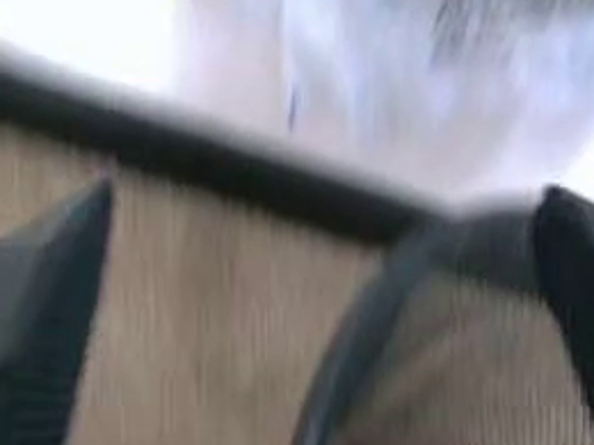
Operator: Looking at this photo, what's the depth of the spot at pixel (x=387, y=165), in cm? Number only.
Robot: 52.6
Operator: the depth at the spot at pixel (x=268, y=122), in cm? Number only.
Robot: 49.7
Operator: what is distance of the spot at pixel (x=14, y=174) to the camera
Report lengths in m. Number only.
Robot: 0.479
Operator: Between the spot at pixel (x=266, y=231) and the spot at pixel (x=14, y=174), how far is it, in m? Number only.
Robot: 0.177
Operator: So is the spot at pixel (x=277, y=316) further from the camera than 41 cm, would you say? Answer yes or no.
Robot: Yes.
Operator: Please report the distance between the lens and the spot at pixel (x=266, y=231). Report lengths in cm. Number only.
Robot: 54.5
